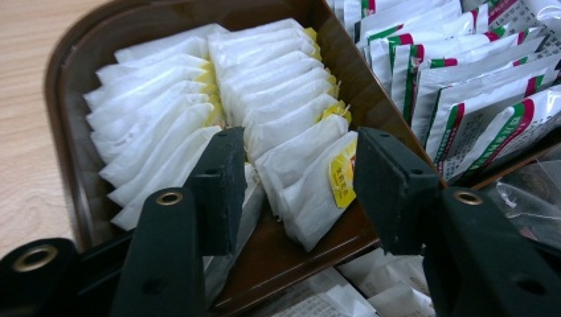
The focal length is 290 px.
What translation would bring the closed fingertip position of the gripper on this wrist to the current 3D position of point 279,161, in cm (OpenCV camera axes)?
(-1.0, -0.1, 1.7)

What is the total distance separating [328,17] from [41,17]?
0.18 m

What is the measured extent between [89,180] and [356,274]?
10.8 centimetres

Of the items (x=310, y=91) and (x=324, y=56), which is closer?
(x=310, y=91)

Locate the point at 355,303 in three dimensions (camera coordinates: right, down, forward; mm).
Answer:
(28, 54, 107)

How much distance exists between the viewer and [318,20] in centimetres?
15.6

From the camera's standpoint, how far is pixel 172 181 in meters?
0.11

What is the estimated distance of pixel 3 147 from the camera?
0.15 m

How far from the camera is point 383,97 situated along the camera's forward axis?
13.4cm

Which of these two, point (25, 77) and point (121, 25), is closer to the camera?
point (121, 25)

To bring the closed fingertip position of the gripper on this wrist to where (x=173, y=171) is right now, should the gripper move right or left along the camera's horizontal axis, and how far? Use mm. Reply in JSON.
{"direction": "left", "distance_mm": 53}

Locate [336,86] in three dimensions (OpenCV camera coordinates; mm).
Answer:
(30, -39, 155)

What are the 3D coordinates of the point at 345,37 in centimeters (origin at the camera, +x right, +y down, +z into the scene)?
(3.2, -6.0, 14.2)

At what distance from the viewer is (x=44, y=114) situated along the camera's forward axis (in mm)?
158

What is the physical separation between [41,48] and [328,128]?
18.0 cm

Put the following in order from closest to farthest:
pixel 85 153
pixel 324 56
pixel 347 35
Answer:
pixel 85 153 → pixel 347 35 → pixel 324 56

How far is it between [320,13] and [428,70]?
0.06m

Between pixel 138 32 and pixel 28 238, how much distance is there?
109mm

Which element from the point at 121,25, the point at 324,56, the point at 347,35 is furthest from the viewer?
the point at 324,56

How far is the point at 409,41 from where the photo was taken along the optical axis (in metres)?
0.14

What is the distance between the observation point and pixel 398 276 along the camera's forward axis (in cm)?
10.5

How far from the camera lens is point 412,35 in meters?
0.14

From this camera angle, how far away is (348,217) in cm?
13.7

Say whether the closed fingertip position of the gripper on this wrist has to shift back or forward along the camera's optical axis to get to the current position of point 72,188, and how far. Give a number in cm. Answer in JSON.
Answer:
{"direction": "back", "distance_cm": 2.4}

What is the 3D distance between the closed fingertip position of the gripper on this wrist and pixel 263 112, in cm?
3.4

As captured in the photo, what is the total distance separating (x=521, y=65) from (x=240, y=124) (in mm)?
136

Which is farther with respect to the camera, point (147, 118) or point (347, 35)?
point (347, 35)
